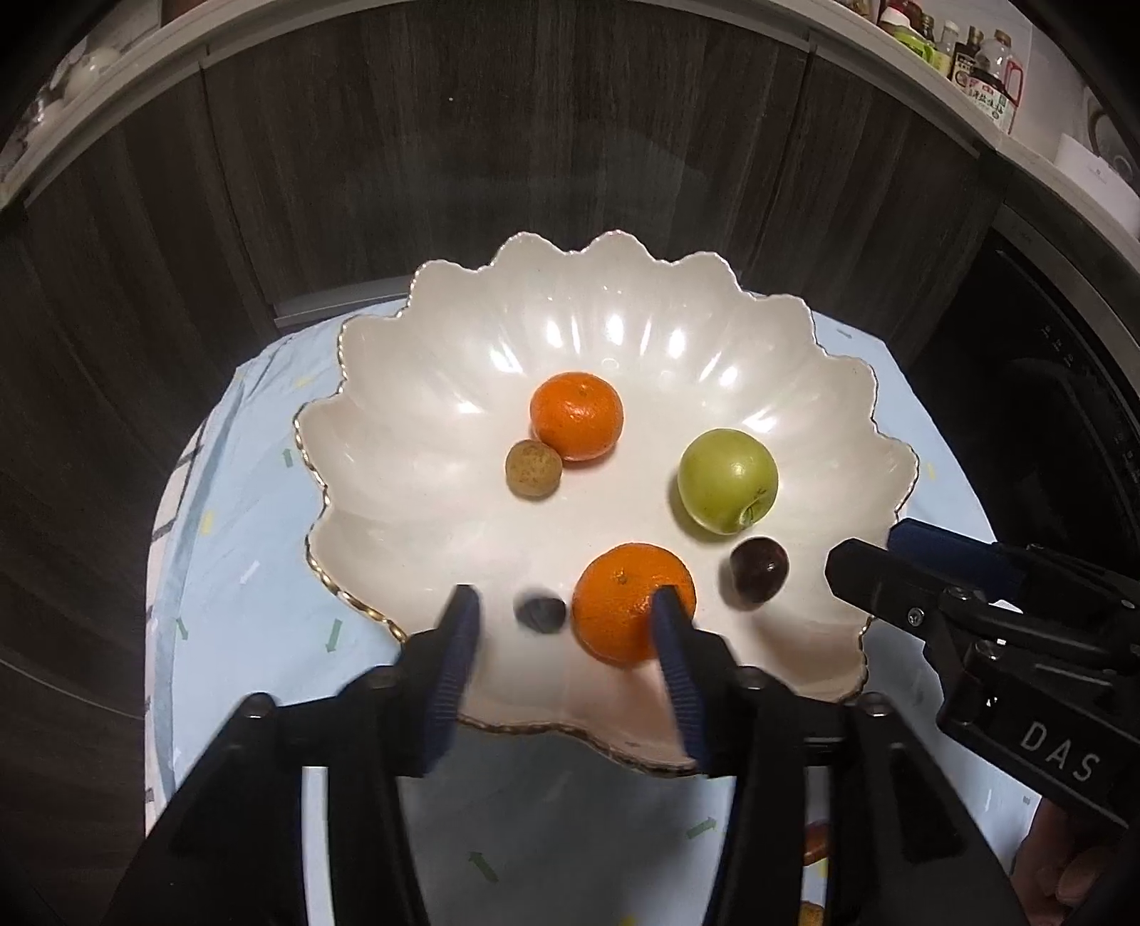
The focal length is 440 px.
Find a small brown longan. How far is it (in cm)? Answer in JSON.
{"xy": [533, 471], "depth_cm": 19.8}
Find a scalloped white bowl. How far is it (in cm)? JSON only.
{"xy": [442, 399], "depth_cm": 22.7}
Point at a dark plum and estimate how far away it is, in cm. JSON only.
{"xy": [757, 572], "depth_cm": 16.2}
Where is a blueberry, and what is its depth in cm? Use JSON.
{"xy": [540, 613], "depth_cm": 17.9}
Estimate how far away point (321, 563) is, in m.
0.119
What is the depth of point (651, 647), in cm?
14.8
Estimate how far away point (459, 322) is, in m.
0.231
